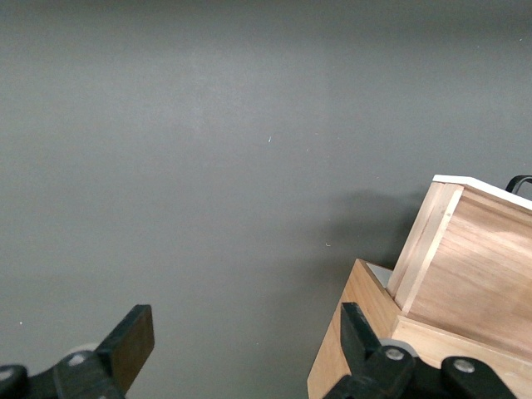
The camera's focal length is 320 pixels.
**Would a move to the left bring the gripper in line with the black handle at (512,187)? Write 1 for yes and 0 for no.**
0

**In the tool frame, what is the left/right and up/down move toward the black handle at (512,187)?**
30.6 cm to the right, 6.1 cm up.

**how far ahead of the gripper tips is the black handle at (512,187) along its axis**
23.0 cm.

